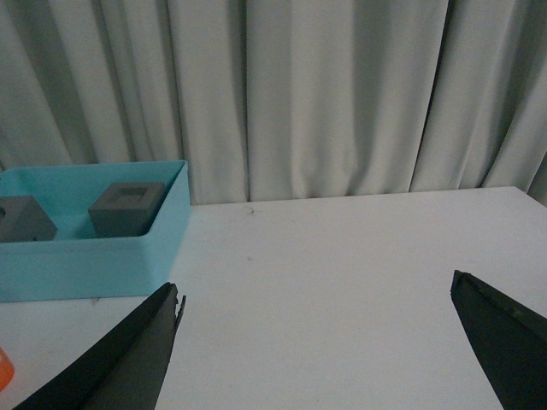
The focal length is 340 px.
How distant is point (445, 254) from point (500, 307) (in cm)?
48.3

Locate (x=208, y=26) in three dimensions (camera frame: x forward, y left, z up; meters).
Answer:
(0.491, 0.094, 0.265)

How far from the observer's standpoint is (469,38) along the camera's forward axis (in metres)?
0.519

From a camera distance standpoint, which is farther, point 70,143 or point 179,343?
point 70,143

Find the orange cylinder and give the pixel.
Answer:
(4, 368)

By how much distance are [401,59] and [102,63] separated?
17.97 inches

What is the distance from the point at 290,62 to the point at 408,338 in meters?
0.413

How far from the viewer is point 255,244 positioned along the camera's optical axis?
1.800 ft

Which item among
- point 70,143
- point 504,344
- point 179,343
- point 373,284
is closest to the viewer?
point 504,344

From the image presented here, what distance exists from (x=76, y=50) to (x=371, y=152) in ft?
1.631

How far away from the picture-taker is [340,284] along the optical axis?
0.468m

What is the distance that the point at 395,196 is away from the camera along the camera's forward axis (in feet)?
2.198

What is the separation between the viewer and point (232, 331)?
0.405 metres

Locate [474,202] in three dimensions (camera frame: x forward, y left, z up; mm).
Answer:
(642, -382, 12)

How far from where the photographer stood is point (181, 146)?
0.597 meters

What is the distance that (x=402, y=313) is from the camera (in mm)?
421

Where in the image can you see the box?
(95, 257)

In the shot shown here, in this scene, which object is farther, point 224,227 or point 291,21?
point 224,227

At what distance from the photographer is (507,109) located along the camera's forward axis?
61.5cm
